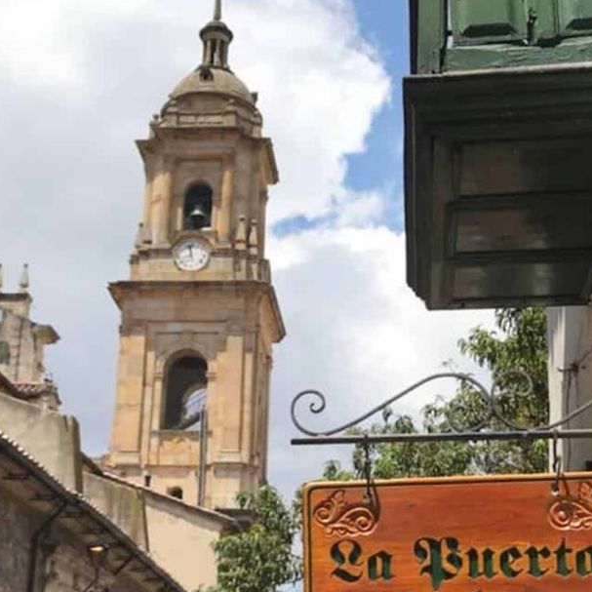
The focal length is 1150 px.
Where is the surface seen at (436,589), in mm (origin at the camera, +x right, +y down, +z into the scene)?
(494, 1031, 3996)

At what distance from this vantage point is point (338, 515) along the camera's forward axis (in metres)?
4.10

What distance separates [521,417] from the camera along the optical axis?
13.1 metres

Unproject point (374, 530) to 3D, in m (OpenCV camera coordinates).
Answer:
(0.28, 0.84, 4.08)

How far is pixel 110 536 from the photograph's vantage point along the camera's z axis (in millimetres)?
19862

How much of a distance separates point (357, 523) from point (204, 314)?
135 ft

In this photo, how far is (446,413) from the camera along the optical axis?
15886 millimetres

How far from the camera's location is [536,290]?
6.14m

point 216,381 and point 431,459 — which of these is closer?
point 431,459

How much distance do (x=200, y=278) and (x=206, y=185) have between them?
504cm

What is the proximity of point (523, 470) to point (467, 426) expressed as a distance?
1092mm

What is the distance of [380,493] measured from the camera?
4.10 meters

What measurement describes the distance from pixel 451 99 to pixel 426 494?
5.09 feet

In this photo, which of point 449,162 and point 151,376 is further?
point 151,376

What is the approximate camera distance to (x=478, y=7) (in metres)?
4.82

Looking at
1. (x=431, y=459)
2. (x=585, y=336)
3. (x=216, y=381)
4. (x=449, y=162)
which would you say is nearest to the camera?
(x=449, y=162)

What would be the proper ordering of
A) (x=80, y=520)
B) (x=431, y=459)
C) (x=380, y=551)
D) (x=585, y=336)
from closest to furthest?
1. (x=380, y=551)
2. (x=585, y=336)
3. (x=431, y=459)
4. (x=80, y=520)

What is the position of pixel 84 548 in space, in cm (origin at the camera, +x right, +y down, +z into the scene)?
(-369, 441, 1988)

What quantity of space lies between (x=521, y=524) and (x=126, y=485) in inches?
1037

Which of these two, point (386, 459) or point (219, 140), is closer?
point (386, 459)

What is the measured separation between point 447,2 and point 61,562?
15791 mm

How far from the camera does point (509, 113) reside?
180 inches

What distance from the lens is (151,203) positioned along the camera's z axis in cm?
4788
